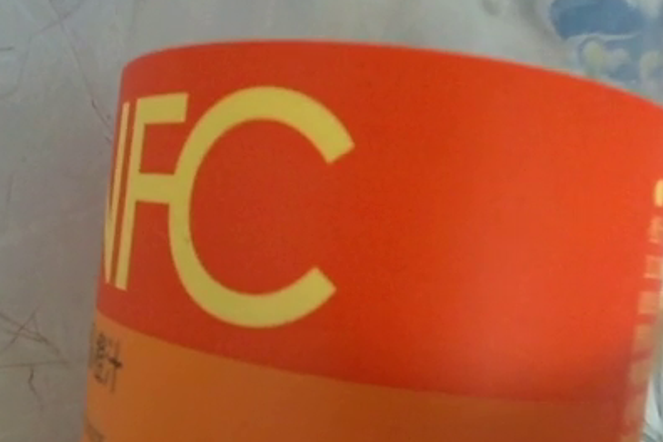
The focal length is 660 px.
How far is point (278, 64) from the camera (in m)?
0.052
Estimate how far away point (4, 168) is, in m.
0.088
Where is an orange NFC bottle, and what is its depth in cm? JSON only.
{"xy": [392, 190], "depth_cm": 4.8}
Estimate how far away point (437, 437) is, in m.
0.051
